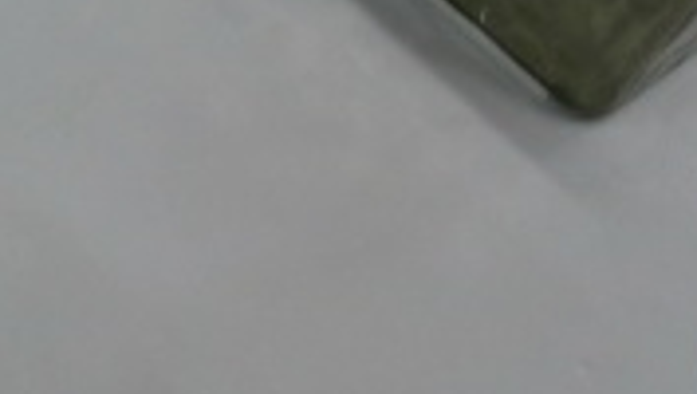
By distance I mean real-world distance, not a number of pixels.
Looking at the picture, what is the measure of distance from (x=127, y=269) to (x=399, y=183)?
70 millimetres

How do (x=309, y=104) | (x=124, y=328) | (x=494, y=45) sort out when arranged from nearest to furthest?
(x=124, y=328) < (x=309, y=104) < (x=494, y=45)

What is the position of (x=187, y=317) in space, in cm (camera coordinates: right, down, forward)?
(-3.5, 2.6, 18.2)

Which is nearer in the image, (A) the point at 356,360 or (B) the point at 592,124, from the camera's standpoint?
(A) the point at 356,360

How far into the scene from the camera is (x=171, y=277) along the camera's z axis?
0.19 meters

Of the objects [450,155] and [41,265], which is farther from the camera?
[450,155]

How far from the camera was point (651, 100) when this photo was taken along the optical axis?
249 mm

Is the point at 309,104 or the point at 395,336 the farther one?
the point at 309,104

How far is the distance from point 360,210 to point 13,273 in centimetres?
8.2

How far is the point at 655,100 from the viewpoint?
9.80 inches

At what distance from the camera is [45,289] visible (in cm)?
17.7

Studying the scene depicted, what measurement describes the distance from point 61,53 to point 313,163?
7.0cm

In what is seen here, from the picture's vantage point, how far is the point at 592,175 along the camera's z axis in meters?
0.23

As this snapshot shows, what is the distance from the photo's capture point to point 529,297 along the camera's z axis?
0.676ft

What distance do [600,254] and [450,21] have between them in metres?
0.08

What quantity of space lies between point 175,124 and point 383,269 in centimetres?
6.2

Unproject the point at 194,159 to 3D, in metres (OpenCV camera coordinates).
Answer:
(-0.037, -0.009, 0.204)

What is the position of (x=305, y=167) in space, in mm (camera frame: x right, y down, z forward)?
(-11, -7, 210)

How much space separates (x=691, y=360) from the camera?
0.681 feet

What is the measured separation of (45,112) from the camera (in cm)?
20.1

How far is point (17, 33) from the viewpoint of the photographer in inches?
8.35

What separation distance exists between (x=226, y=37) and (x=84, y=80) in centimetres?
4.0

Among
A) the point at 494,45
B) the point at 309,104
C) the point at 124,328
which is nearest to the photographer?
the point at 124,328
